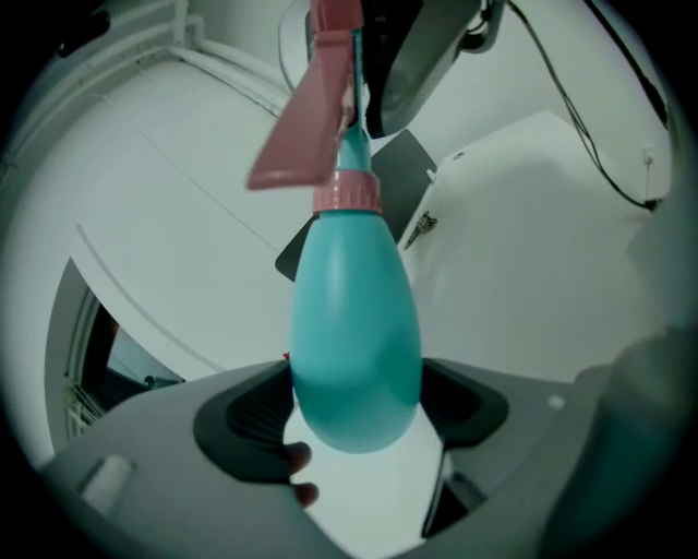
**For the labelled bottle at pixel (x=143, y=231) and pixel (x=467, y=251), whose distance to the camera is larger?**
no labelled bottle in view

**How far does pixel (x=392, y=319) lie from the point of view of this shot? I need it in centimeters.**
6

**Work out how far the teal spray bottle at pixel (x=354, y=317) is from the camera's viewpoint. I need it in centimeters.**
6

